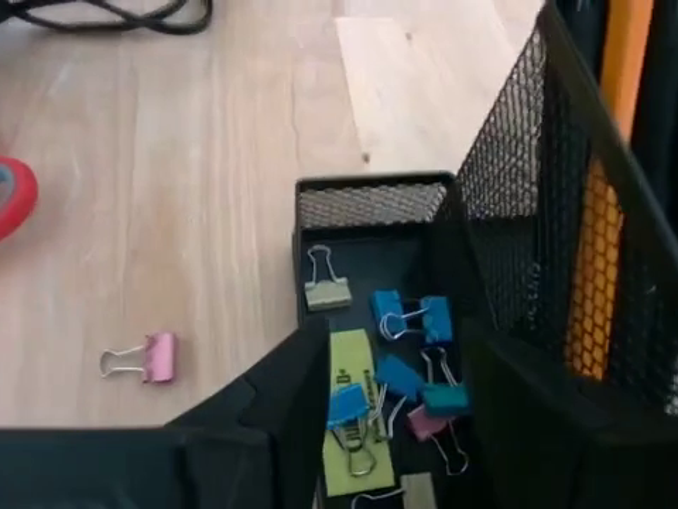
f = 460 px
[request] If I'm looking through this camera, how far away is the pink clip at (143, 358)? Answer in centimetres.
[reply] 15.0 cm from the camera.
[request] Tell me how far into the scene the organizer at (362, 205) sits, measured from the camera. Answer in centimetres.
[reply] Estimated at 17.0 cm.
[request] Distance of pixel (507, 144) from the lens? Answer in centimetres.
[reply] The depth is 12.3 cm.
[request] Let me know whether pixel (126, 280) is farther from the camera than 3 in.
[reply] yes
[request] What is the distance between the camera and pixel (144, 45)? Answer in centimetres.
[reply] Depth: 21.5 cm.
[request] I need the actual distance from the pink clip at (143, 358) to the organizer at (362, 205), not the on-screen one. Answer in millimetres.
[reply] Approximately 91 mm.
